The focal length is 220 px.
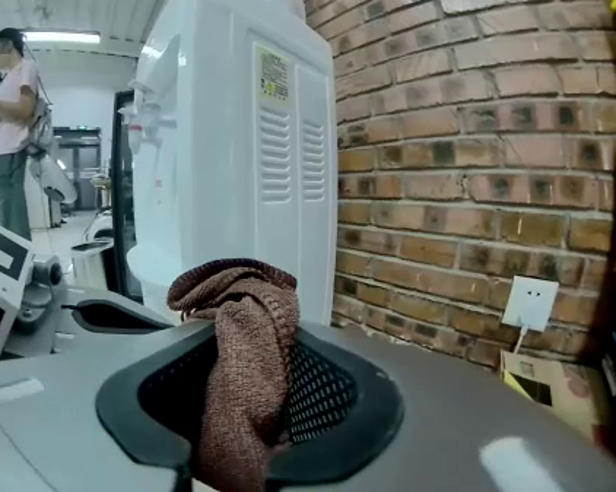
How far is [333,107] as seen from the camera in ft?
1.131

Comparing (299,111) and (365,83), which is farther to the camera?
(365,83)

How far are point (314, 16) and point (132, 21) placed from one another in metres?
3.231

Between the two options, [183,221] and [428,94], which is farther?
[428,94]

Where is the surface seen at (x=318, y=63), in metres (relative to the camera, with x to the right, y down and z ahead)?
(0.034, -0.296, 0.296)

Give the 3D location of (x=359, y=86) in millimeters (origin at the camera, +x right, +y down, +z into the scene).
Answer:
(137, -354, 436)

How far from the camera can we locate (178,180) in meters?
0.177

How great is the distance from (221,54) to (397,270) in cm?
49.6

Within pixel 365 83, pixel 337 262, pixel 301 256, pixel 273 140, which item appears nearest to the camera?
pixel 273 140

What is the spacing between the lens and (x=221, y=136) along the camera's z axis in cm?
18.9

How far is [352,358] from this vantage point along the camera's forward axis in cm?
7.8

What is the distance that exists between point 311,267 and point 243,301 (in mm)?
261

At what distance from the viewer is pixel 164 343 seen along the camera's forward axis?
0.231 ft

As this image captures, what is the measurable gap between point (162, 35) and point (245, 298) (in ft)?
1.109

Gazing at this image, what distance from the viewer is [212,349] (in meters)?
0.087

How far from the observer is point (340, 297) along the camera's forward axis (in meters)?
0.594

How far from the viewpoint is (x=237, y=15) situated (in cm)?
16.4

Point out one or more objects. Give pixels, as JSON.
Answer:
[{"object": "person", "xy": [8, 129]}]
